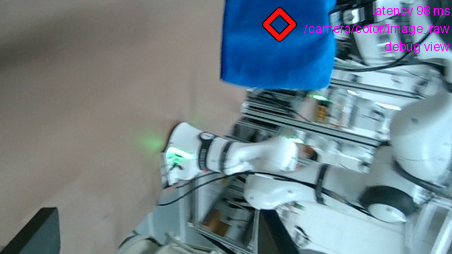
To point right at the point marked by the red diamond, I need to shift 10.6 centimetres right and 12.2 centimetres up.
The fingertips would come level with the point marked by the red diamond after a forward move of 17.3 centimetres.
